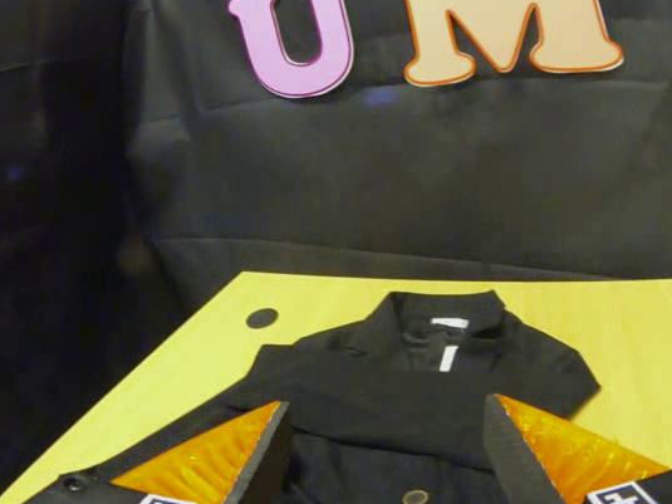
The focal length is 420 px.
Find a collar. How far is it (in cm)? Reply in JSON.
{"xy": [406, 312], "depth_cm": 54.3}
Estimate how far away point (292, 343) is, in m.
0.51
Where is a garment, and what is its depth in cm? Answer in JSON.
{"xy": [372, 490], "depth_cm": 29.2}
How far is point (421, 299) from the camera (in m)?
0.57
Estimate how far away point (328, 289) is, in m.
0.66
